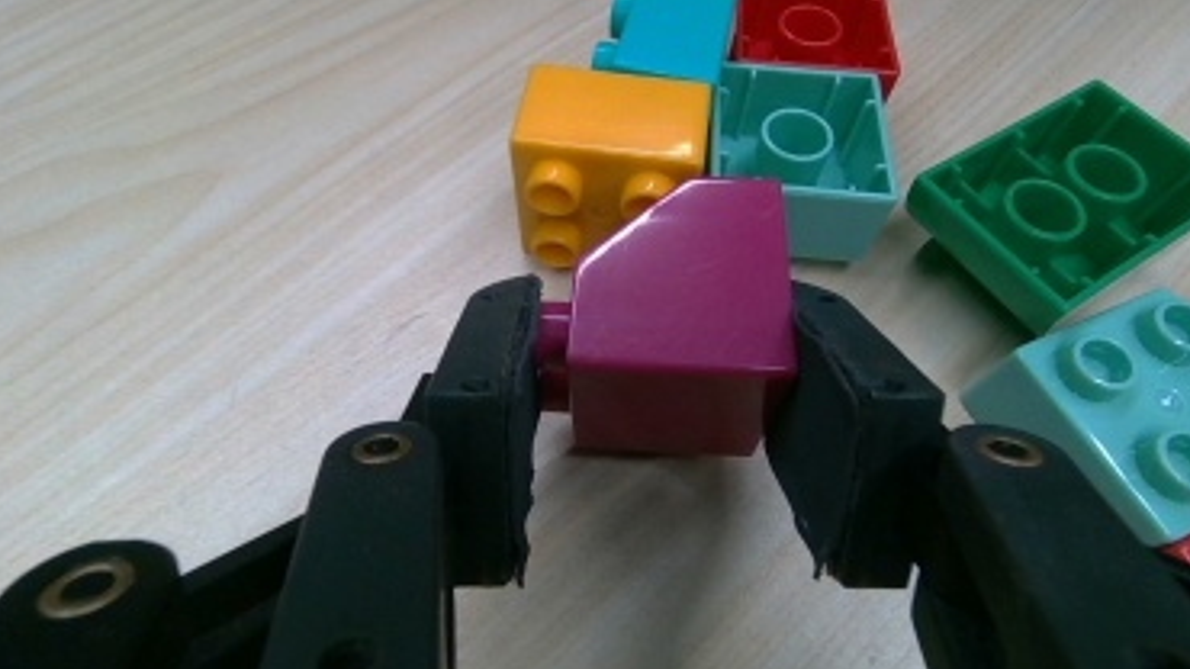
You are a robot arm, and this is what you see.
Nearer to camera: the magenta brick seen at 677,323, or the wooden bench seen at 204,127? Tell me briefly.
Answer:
The magenta brick is the nearer one.
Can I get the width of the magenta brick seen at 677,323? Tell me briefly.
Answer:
3.3 cm wide.
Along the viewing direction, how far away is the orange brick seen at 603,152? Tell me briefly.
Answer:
11.3 cm or so.
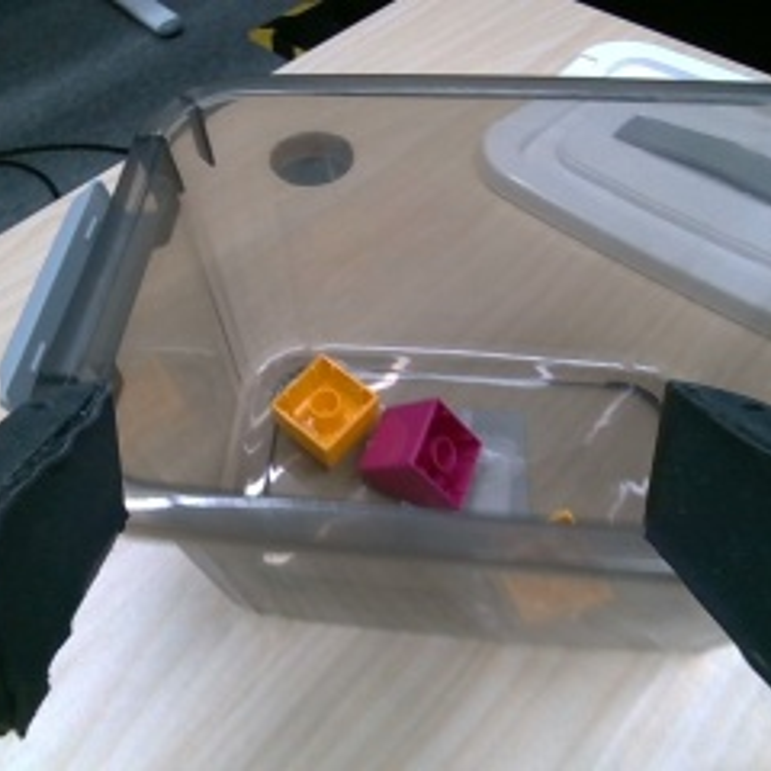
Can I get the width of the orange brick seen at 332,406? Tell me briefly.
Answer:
3.7 cm wide.
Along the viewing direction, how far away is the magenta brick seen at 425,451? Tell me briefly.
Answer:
26.9 cm or so.
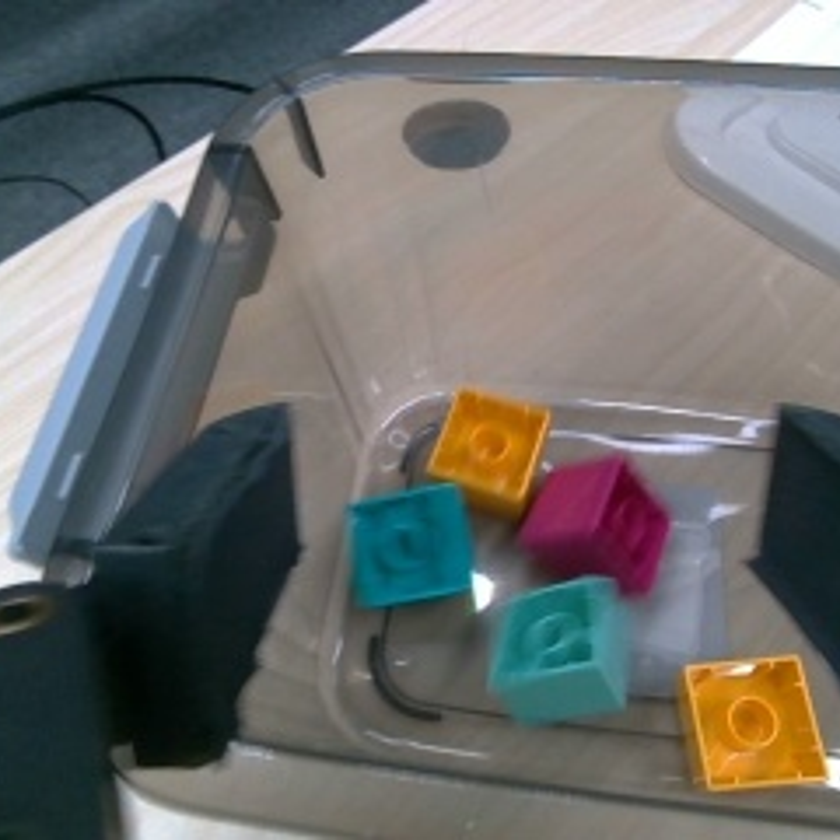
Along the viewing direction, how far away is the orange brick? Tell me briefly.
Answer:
24.6 cm or so.
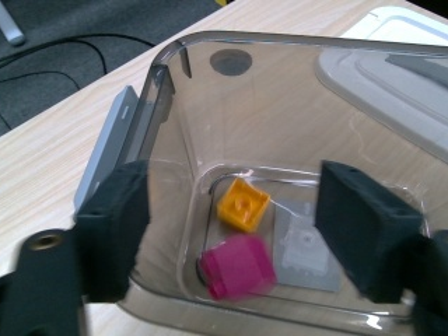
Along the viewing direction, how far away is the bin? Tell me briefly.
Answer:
17.7 cm or so.
